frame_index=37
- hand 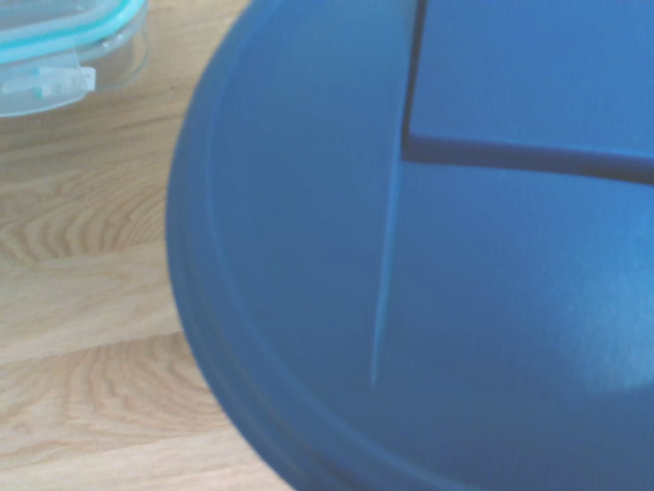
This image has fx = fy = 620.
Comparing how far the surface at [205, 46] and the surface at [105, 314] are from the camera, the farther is the surface at [205, 46].
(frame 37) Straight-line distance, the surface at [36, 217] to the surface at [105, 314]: 2.7 inches.
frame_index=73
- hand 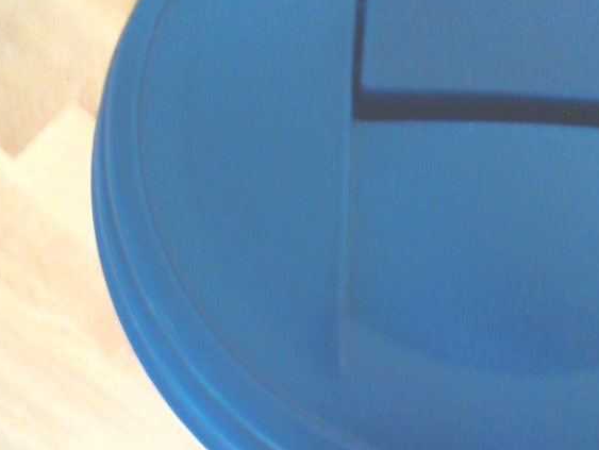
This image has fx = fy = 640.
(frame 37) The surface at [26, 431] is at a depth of 11.5 inches.
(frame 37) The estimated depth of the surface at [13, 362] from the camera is 11.9 inches.
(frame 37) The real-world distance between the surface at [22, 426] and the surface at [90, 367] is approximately 1.5 inches.
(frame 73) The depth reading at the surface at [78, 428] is 14.9 inches.
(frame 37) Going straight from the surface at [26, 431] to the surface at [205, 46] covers 9.0 inches.
